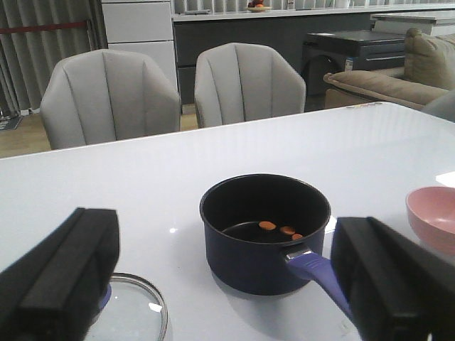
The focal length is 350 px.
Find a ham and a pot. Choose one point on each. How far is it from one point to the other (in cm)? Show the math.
Ham: at (288, 230), depth ≈ 52.3 cm
Pot: at (242, 259), depth ≈ 40.3 cm
Offset in the image plane ≈ 7.4 cm
Depth offset = 52.3 - 40.3 = 12.0 cm
Total distance = √(offset in the image plane² + depth offset²) = √(7.4² + 12.0²) = 14.1 cm
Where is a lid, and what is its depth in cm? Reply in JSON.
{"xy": [131, 312], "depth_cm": 41.0}
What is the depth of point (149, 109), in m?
1.333
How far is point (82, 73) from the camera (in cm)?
127.8
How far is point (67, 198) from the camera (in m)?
0.653
